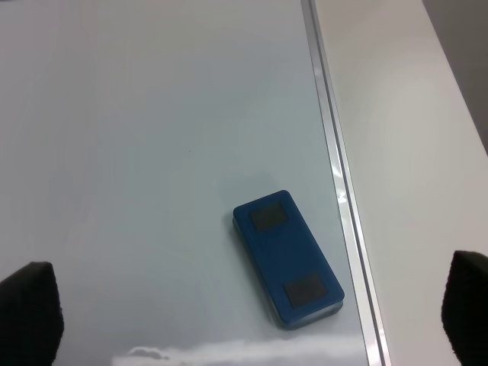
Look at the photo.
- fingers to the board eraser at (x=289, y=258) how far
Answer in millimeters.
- 264 millimeters
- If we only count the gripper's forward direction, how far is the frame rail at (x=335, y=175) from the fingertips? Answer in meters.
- 0.330 meters
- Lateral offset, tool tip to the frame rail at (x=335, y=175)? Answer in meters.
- Right by 0.098 meters
